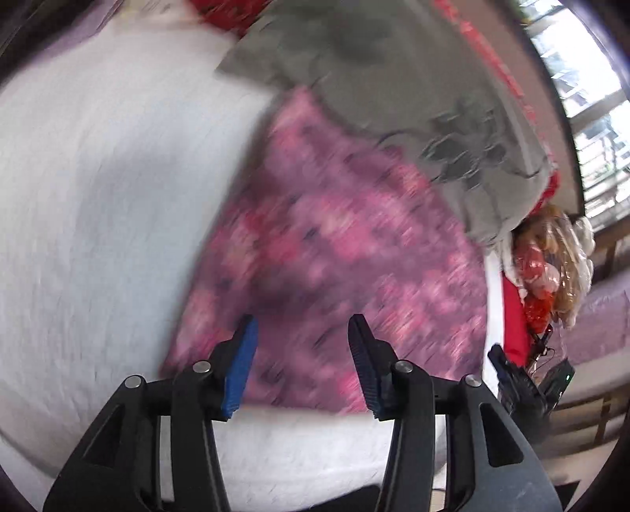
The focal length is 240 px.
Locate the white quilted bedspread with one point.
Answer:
(99, 197)

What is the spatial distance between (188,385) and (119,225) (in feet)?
0.414

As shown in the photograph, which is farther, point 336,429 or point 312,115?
point 312,115

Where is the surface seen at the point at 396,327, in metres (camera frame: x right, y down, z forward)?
(0.080, 0.063, 0.204)

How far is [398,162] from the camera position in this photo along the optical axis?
29.5 centimetres

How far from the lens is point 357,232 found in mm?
213

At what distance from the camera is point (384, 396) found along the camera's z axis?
2.66 inches

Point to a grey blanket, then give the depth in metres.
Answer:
(414, 86), 0.250 metres

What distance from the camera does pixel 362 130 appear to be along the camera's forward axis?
0.948ft

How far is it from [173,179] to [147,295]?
0.088 meters

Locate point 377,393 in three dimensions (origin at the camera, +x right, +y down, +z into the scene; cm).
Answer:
(2.3, 4.5, 6.9)

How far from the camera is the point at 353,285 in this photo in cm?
18.8

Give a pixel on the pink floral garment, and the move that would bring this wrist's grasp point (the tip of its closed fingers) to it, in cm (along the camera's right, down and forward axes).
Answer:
(335,252), offset (2.1, -3.9, 5.8)

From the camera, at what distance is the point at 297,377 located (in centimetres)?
14.9

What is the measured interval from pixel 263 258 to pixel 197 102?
177 mm

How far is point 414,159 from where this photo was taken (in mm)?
326

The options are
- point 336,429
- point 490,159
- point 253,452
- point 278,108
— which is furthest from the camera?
point 490,159

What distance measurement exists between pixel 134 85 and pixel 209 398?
0.291 metres

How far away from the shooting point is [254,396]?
13.6 centimetres

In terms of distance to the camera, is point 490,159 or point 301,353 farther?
point 490,159
